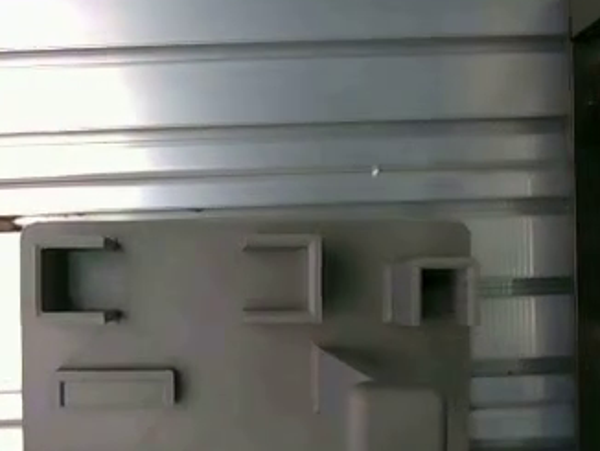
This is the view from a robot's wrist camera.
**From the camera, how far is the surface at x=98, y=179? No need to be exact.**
14 inches

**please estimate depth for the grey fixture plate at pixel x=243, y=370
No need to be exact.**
14 inches

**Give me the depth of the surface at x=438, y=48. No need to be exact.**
15 inches

